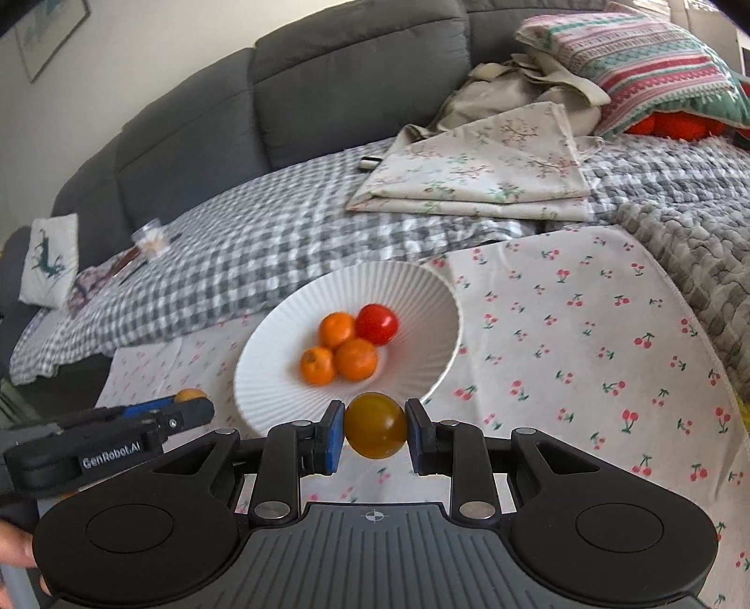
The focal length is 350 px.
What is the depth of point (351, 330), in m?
0.322
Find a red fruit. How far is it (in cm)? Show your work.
Location: (376, 324)
Opposite edges: (357, 315), (395, 332)
Apparent size = √((395 − 357)² + (332 − 315)²) = 42 px
Real size ≈ 3.8 cm
Distance from the camera = focal length × real size / apparent size = 350 × 3.8 / 42 = 31.7 cm
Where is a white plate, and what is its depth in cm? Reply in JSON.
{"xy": [272, 394], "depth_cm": 30.6}
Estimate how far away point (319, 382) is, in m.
0.310
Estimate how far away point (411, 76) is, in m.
0.662
